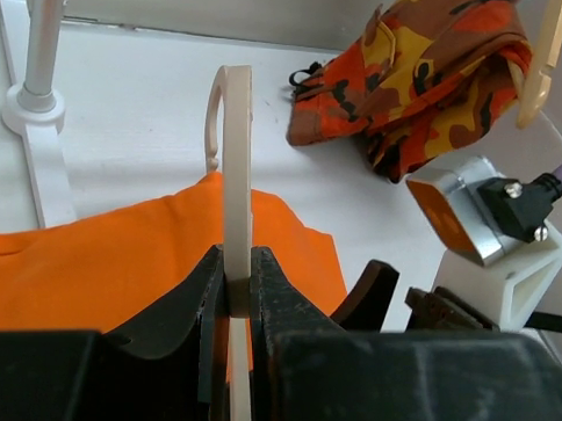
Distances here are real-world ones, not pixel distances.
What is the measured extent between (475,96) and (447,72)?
4.1 cm

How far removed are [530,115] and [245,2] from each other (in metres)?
0.446

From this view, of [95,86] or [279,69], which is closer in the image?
[95,86]

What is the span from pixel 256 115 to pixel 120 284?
0.329 meters

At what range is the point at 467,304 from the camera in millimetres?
194

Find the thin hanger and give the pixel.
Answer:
(233,151)

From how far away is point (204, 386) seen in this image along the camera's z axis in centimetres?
7.3

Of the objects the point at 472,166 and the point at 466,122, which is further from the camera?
the point at 466,122

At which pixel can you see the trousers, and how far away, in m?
[58,269], 0.355 m

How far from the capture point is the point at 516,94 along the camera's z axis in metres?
0.455

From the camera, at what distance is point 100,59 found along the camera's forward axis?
21.71 inches

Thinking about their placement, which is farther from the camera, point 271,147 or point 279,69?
point 279,69

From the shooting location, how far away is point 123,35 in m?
0.596

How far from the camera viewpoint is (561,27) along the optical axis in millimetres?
414

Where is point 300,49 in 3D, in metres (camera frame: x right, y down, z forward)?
(0.032, -0.277, 0.779)

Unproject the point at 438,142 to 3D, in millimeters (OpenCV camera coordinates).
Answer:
(183, -80, 538)

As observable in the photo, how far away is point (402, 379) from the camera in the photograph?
0.103 feet

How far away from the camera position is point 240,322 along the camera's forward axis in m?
0.132

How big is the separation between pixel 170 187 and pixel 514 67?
0.368 metres
